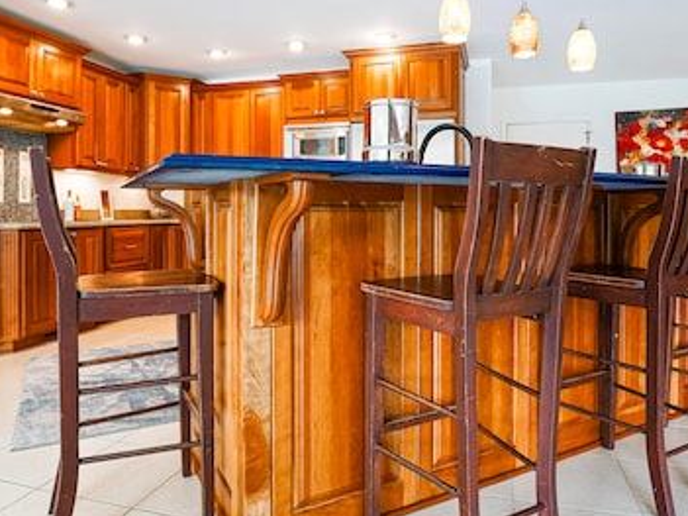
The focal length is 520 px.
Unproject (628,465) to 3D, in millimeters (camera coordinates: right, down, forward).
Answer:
(1030, 740, 1894)

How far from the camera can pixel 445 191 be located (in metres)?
1.62

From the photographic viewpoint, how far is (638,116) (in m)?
5.41

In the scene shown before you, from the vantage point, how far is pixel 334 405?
4.97 feet

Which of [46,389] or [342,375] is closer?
[342,375]

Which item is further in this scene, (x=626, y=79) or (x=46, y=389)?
(x=626, y=79)

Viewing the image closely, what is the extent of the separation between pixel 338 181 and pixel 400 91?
10.7 feet

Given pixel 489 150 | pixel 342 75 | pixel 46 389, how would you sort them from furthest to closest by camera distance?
1. pixel 342 75
2. pixel 46 389
3. pixel 489 150

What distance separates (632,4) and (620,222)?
7.60 feet

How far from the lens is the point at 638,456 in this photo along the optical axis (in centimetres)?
196

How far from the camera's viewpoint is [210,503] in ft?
5.11

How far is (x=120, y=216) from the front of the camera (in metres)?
5.01

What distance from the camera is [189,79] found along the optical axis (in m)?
5.25

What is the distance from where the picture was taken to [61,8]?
3709mm

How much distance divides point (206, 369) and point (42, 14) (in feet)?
11.9

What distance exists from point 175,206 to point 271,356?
70 centimetres

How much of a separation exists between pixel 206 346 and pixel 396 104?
1052 millimetres

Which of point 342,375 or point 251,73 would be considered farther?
point 251,73

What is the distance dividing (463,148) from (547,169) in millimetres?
3399

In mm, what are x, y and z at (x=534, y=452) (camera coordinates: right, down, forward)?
(667, 666, 1844)

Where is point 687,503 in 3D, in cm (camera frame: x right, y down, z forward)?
(108, 76, 165)

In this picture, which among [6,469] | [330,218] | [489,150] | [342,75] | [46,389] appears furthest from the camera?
[342,75]

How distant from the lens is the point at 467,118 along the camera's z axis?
15.2 feet
